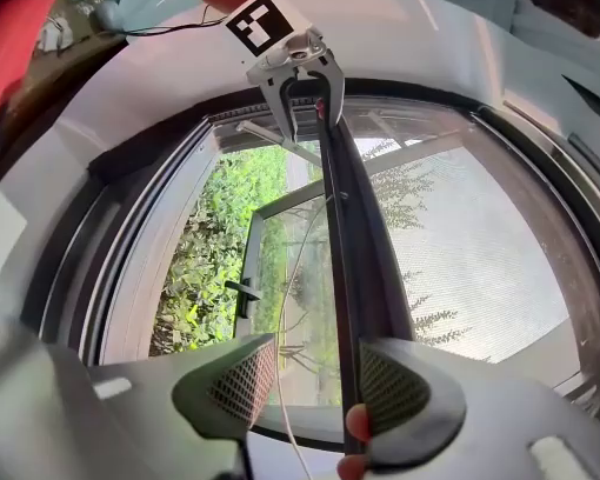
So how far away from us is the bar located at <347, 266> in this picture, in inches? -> 4.9
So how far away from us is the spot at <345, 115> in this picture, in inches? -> 15.8
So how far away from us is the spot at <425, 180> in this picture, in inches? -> 15.8
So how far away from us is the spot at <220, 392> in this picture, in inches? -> 2.2
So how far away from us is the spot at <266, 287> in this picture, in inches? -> 20.2
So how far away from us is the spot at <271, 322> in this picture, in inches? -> 17.6
